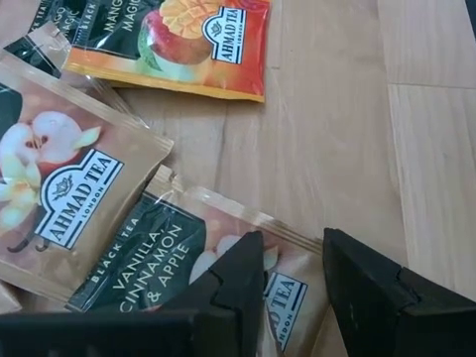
alignment move for the beige packet at <50, 188>? Roughly is fine. Don't use digits. Answer: Left by three inches, up by one inch.
How much does the wrist need to advance for the fingertips to be even with the orange packet at <178, 45>? Roughly is fine. Don't use digits. Answer: Two inches.
